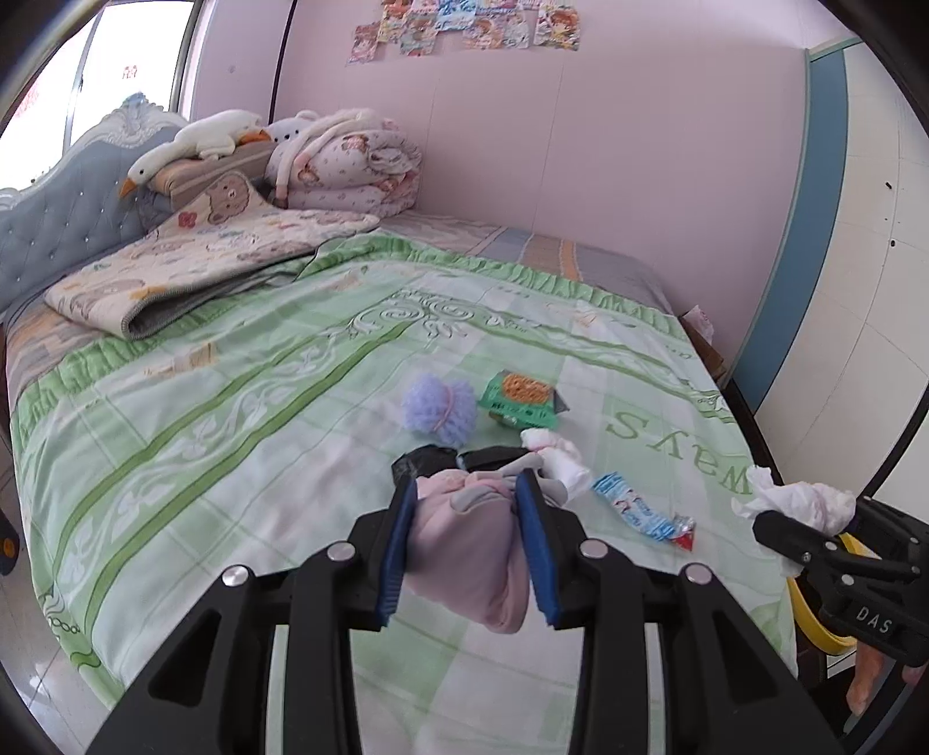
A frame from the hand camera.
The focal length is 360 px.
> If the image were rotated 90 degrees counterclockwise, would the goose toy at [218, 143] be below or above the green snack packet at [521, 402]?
below
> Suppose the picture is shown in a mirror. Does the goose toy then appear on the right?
yes
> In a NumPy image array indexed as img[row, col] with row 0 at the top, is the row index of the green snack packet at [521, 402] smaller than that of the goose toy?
no
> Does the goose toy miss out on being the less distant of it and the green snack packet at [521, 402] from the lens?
yes
